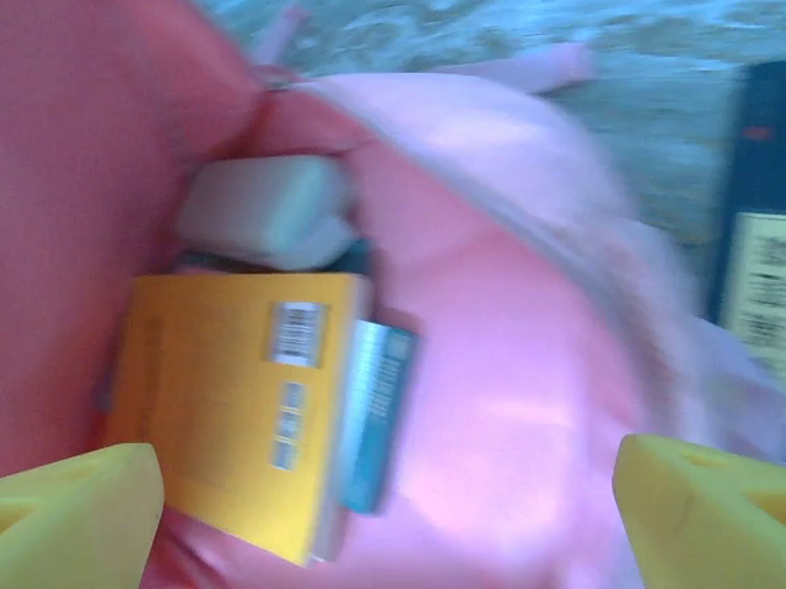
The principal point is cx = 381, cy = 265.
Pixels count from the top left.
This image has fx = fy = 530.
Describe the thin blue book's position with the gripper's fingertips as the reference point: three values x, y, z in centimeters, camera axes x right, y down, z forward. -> (-0.3, 2.9, 14.8)
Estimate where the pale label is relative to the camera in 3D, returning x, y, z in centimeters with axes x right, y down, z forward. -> (17.3, 0.0, 23.3)
